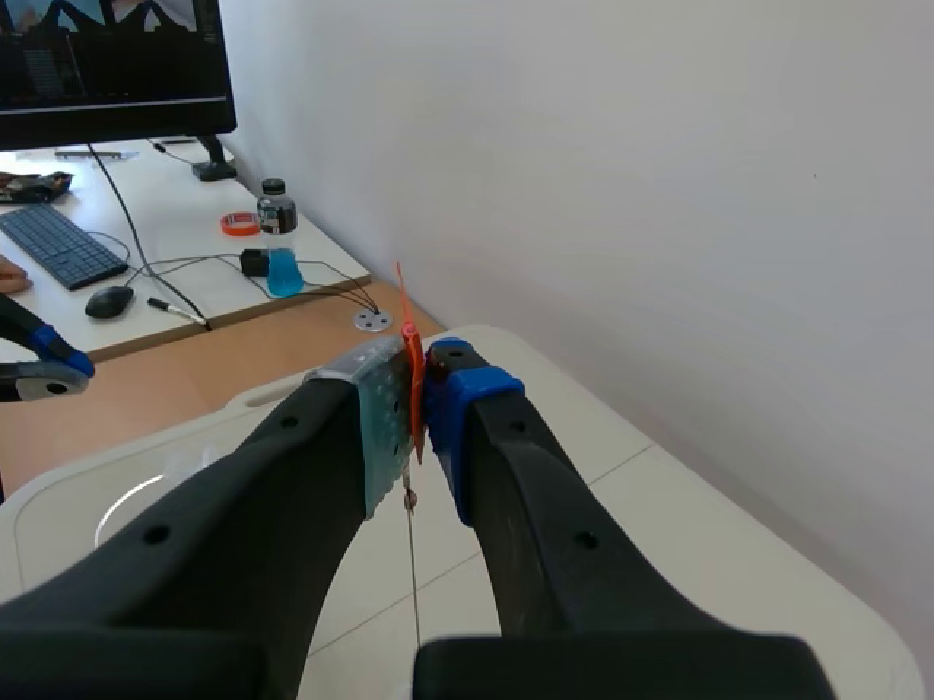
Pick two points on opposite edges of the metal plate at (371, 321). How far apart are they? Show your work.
True size ~ 7.2 cm
Edges: (353, 319), (391, 322)
Size in the image = sqrt((391 - 353)**2 + (322 - 319)**2) = 38 px
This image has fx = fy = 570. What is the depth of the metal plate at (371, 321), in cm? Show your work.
Distance = focal length * true size / size in the image = 570 * 7.2 / 38 = 108.0 cm
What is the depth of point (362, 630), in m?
0.402
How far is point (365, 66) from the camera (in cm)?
102.2
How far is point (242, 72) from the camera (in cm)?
147.4
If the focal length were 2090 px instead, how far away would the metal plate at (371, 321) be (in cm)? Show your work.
Distance = focal length * true size / size in the image = 2090 * 7.2 / 38 = 396.0 cm
